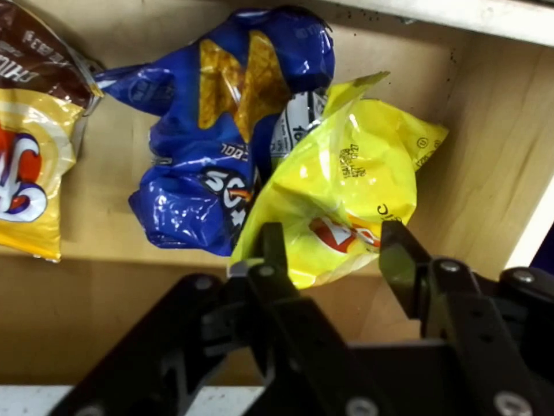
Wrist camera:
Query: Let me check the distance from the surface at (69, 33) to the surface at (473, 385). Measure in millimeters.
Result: 212 mm
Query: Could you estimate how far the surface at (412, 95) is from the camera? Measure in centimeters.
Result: 23.7 cm
